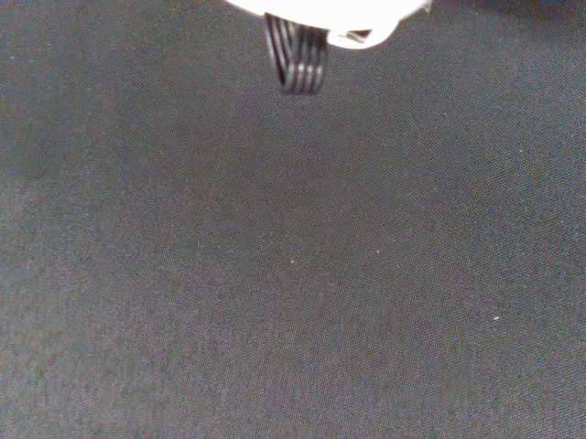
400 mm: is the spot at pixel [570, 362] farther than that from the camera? No
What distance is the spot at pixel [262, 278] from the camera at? Around 197 mm
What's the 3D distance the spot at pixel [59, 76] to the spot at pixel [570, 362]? Around 207 mm
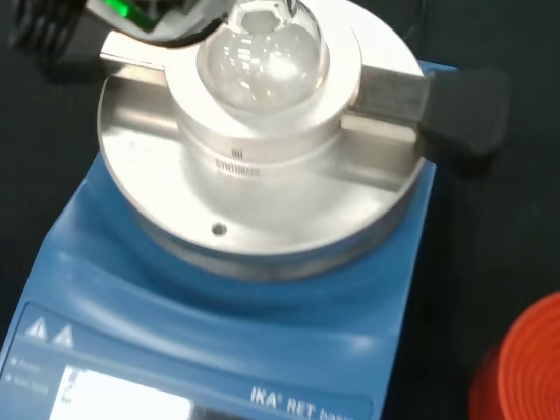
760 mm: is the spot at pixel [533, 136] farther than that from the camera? No
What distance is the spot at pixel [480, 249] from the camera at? Around 337 mm
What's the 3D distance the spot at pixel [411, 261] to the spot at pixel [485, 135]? Around 67 mm
